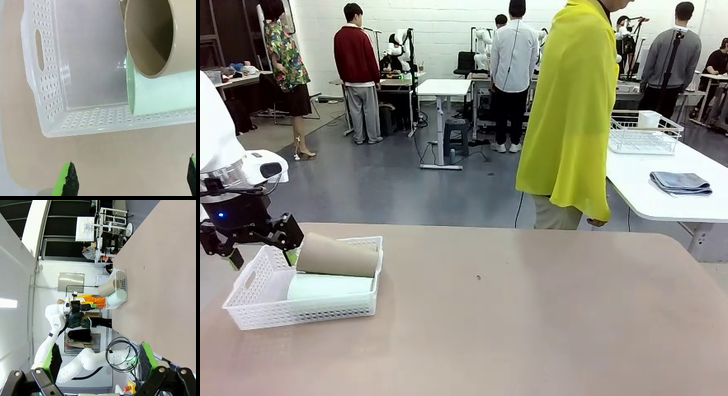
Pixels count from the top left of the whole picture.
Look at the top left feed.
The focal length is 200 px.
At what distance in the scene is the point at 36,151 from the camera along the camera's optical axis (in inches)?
13.33

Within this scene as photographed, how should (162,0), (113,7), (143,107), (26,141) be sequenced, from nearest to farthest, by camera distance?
(162,0) < (143,107) < (113,7) < (26,141)

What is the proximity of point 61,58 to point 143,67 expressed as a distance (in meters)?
0.152

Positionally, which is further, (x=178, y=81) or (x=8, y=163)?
(x=8, y=163)

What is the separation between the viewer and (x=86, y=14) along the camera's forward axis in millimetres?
284

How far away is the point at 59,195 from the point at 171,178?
27.9cm

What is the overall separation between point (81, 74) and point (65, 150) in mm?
128

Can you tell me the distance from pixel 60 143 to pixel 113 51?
0.556ft

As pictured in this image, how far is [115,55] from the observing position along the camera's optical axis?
291 mm

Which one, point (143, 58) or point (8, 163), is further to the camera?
point (8, 163)

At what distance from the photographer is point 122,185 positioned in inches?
13.15

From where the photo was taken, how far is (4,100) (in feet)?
1.073

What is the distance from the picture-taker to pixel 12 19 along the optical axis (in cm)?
29.7

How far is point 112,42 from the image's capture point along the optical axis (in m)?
0.288

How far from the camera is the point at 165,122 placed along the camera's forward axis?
23.9cm

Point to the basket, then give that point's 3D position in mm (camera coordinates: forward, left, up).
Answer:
(59, 124), at (280, 54, -36)

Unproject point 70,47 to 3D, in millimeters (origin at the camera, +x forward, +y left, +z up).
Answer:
(297, 42, 75)

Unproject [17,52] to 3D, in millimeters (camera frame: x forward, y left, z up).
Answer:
(307, 132, 75)
